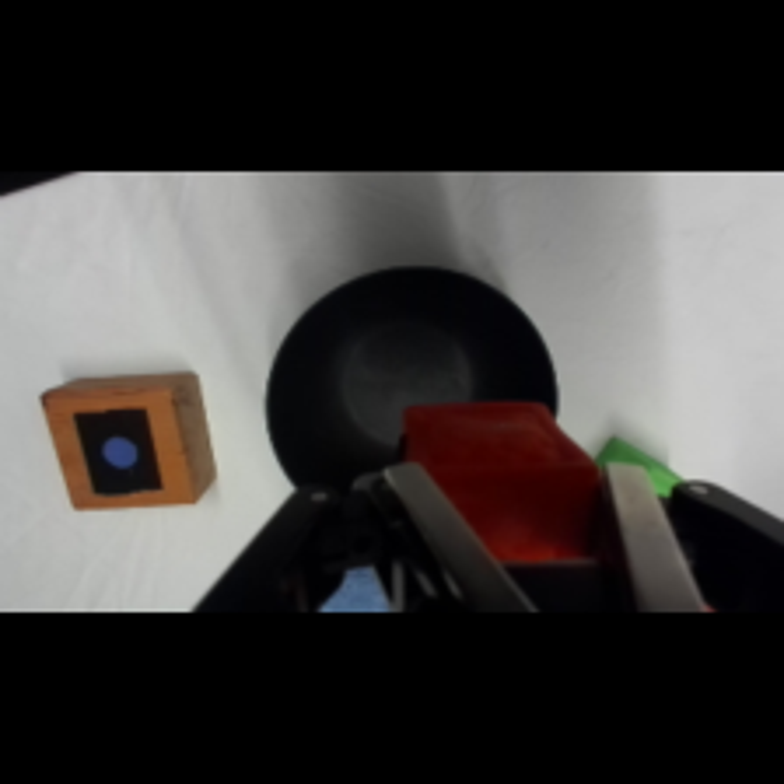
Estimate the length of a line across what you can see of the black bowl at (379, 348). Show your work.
Real size ≈ 16.2 cm
Edges: (266, 416), (528, 318)
Size in pixels = sqrt((528 - 266)^2 + (416 - 318)^2) = 280 px
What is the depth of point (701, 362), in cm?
30.7
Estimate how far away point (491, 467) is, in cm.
11.6
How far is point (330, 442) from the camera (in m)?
0.299
